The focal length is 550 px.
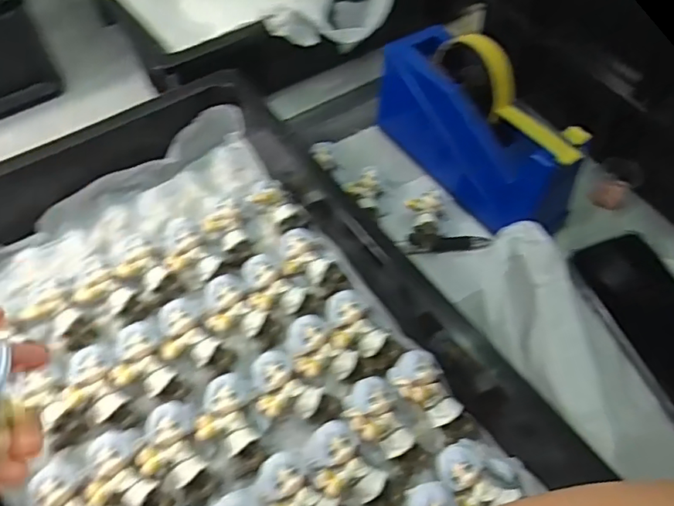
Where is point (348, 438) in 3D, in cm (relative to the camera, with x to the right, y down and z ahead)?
(0.7, 11.3, 33.6)

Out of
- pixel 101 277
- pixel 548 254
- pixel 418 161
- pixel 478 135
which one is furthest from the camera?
pixel 418 161

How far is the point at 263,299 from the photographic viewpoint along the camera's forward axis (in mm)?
400

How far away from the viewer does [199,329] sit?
0.39 m

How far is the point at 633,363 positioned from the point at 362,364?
20.4 centimetres

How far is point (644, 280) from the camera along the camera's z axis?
18.45 inches

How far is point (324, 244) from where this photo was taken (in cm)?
42.8

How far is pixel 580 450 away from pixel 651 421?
136 mm

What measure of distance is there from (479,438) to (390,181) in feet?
0.83

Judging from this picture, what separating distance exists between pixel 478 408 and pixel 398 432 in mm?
54

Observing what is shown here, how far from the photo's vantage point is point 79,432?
0.35m

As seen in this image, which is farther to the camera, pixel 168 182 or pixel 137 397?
pixel 168 182

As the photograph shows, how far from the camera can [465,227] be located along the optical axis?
1.633 feet

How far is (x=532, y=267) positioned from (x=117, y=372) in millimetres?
285

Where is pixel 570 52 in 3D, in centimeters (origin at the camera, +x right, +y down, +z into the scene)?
(23.2, -19.9, 54.7)

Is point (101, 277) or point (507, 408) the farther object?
point (101, 277)

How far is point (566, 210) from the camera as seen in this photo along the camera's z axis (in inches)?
18.64

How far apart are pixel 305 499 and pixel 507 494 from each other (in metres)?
0.12

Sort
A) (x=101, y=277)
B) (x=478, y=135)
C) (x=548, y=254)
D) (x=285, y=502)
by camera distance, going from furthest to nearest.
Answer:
(x=478, y=135), (x=101, y=277), (x=548, y=254), (x=285, y=502)

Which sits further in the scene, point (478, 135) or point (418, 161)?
point (418, 161)

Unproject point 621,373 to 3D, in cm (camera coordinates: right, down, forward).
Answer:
(21.2, 8.9, 40.9)

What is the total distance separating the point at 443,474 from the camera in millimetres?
335

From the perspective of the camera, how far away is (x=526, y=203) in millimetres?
434
